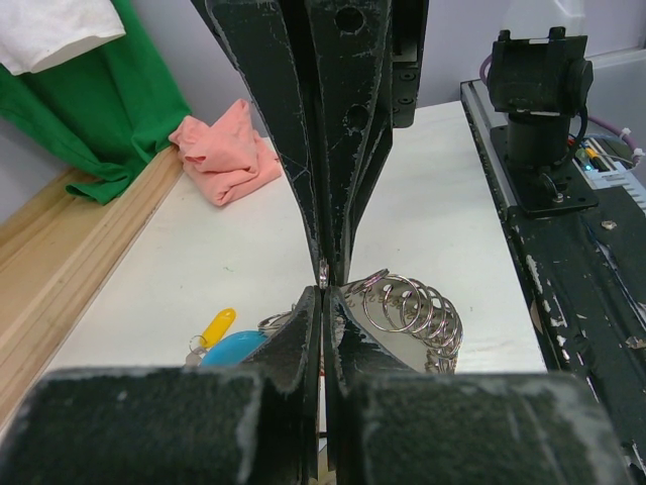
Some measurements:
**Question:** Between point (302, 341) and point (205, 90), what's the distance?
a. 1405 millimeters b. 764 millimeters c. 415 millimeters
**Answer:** b

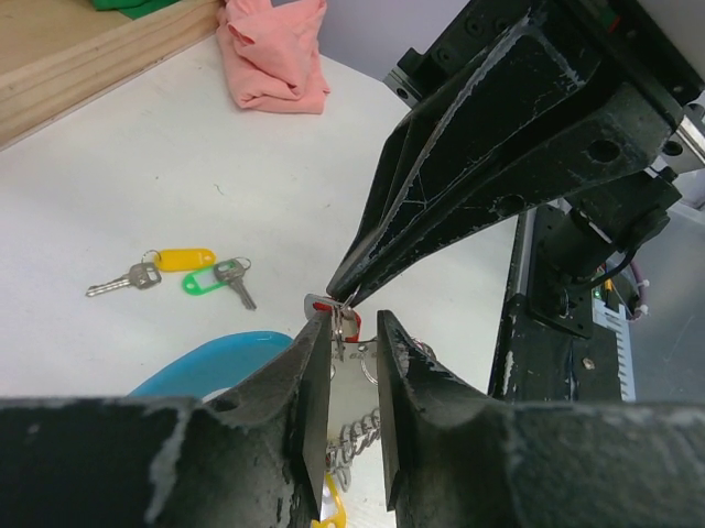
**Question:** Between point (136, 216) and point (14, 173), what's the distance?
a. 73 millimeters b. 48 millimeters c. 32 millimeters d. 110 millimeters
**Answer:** d

